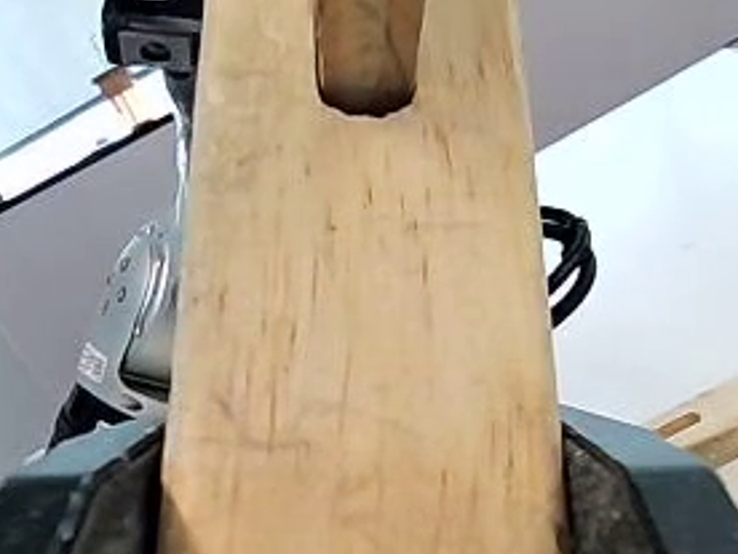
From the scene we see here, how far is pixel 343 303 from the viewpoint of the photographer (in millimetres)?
92

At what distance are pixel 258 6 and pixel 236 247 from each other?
3.6 cm

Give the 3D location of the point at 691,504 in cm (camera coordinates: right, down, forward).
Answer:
(2.7, 1.9, 6.7)

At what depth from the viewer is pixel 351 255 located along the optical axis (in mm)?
95

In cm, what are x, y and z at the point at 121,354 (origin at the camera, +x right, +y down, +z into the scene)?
(-7.9, 2.5, 25.7)

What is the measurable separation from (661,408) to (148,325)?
12.17 inches

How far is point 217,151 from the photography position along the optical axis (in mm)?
102

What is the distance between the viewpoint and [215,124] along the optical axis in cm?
10.4

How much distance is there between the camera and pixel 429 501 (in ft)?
0.262

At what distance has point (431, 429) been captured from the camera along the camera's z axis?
0.084 m

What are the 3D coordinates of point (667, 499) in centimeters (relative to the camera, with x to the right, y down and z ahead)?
(2.6, 1.9, 6.8)

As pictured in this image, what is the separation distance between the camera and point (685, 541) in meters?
0.063

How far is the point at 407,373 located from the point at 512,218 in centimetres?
2.4

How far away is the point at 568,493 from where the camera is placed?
3.25 inches

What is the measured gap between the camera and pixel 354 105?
4.13 inches

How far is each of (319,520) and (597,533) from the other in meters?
0.027
